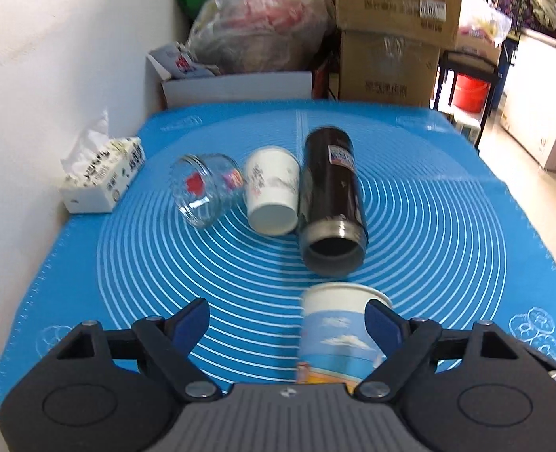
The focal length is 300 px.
Estimate how far from the lens the spot at pixel (119,147) is. Answer in cm. Round it.
39
Distance of the spot at pixel (194,226) from the lens in cm? Round it.
33
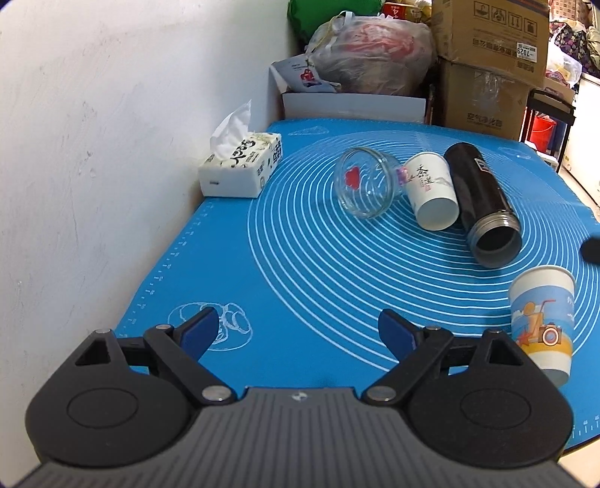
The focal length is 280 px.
Estimate how far from the lens the spot at pixel (496,67) is. Answer in cm. Round it.
42
Distance of the spot at pixel (411,306) from the lens in cm? Round it.
23
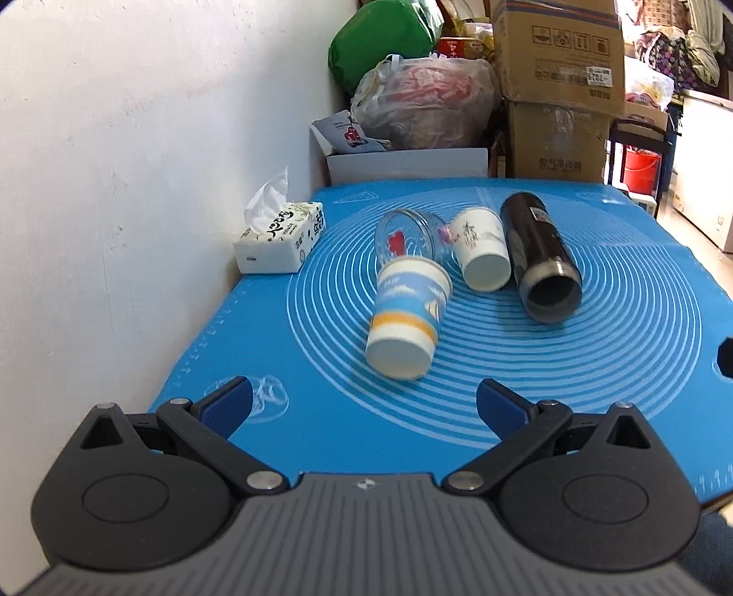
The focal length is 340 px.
Estimate how far from the lens the spot at pixel (312,356) is. Answer in cm. Round it.
30
Distance of the spot at pixel (281,247) from the lens in cm? Round it.
41
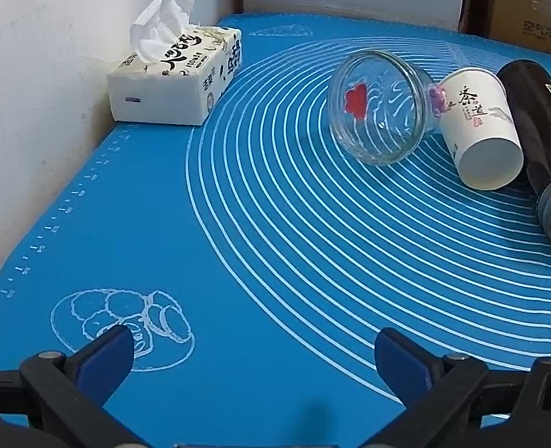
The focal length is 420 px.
Estimate how far from the lens the spot at pixel (513,116) is. Answer in cm. Round it.
29
Distance of the spot at pixel (465,296) from the lens in cm? Round it.
22
